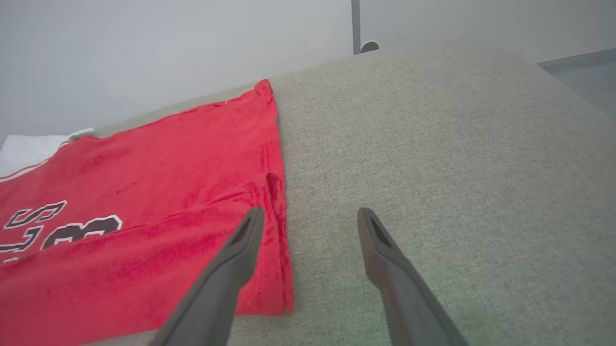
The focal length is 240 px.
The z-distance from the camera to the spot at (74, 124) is 523 mm.
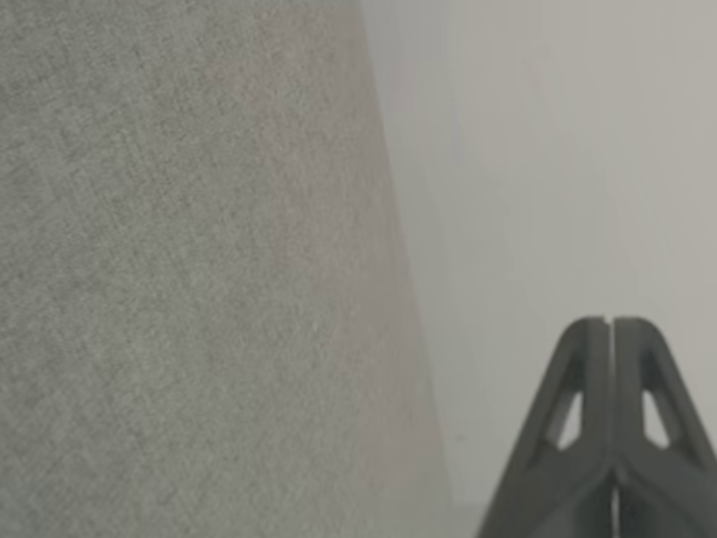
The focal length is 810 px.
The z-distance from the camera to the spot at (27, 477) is 205 mm.
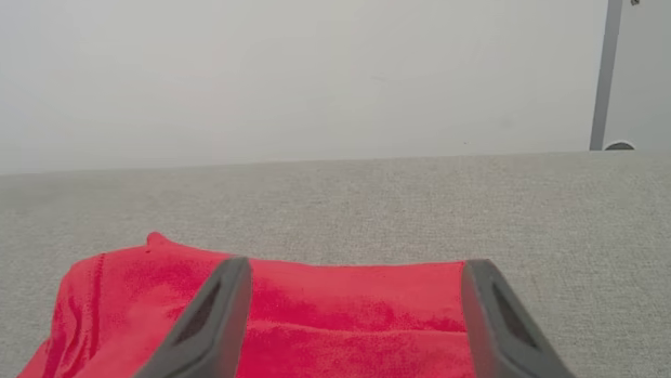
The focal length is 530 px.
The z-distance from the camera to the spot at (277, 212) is 400 mm.
